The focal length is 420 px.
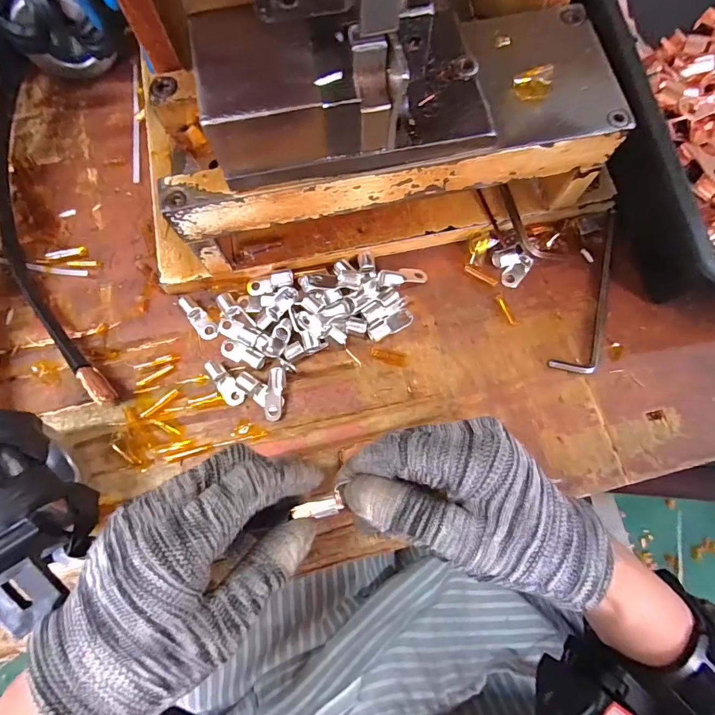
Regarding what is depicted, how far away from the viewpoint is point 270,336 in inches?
10.40

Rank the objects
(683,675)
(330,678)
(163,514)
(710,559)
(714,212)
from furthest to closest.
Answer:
1. (710,559)
2. (330,678)
3. (714,212)
4. (683,675)
5. (163,514)

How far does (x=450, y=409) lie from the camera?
0.26 meters

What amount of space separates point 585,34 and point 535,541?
26.5 centimetres

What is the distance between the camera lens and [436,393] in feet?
0.86

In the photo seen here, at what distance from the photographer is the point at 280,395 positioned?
0.26m

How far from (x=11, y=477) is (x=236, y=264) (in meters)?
0.16

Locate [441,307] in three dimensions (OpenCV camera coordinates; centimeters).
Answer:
(5.6, -3.3, 27.8)

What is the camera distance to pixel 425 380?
26.5 centimetres

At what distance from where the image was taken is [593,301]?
0.28 metres

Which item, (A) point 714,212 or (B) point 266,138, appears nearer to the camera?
(B) point 266,138

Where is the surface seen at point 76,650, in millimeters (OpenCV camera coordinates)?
(-101, 105, 150)

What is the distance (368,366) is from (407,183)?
0.359 ft

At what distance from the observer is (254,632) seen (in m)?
0.32

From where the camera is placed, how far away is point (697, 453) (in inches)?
9.81

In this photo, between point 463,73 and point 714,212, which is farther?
point 714,212

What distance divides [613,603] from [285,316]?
0.23 meters

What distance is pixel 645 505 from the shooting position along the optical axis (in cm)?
90.2

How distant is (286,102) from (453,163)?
8.9cm

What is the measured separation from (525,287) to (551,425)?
9.3 cm

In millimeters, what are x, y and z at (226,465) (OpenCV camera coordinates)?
(-58, 48, 186)

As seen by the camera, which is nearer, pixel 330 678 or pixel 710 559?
pixel 330 678

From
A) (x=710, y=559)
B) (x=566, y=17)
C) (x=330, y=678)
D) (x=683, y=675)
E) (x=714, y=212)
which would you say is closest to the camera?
(x=683, y=675)
